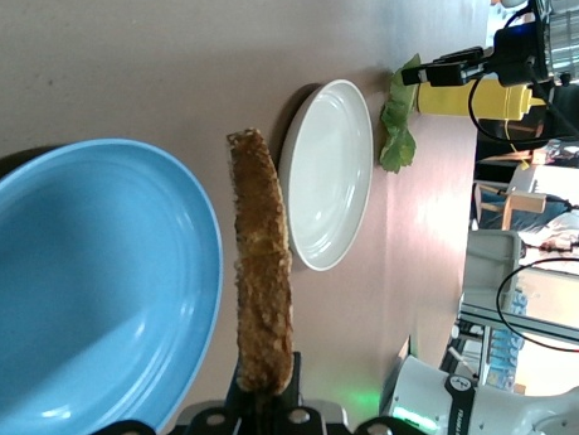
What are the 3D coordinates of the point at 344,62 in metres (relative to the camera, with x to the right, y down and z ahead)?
(0.062, -0.176, 0.545)

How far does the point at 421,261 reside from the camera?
1025 mm

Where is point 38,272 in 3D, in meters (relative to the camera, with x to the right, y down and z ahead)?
(-0.127, 0.028, 0.251)

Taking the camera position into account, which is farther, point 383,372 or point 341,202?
point 383,372

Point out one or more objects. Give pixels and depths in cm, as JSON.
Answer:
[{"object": "bread", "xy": [259, 261], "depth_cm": 13.6}, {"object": "blue plate", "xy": [45, 304], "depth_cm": 25.6}]

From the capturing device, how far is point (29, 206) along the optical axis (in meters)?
0.240

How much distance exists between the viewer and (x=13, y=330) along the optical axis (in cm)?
24.3

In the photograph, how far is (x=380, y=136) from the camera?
687 mm

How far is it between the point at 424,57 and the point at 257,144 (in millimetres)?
757

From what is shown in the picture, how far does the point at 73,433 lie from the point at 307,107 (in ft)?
1.013

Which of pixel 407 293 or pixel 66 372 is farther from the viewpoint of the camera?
pixel 407 293

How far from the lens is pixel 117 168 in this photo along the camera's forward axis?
276mm

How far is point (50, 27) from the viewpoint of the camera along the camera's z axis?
242mm

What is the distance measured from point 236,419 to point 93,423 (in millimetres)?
206

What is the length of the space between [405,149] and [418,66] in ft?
0.381

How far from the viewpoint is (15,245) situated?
0.781ft

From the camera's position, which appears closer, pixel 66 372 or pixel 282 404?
pixel 282 404

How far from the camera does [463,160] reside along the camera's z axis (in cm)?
129.9
